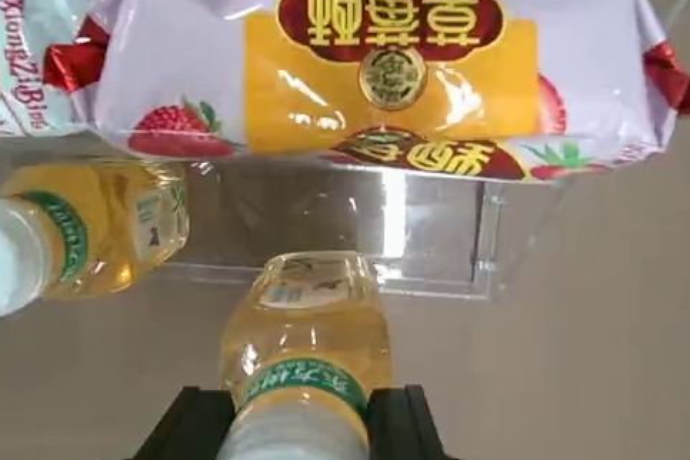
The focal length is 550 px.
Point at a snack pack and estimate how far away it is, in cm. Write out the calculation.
Location: (420, 65)
Edge pixels: (51, 50), (689, 78)
Size in pixels = sqrt((689 - 51)^2 + (78 - 50)^2) = 639 px
Physical size ≈ 17.5 cm
Distance from the camera = focal length * physical size / size in pixels = 550 * 17.5 / 639 = 15.1 cm
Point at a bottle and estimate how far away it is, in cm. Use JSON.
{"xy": [70, 230], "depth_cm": 21.0}
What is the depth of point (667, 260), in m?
0.345
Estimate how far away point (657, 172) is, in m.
0.335
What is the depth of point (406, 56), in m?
0.151
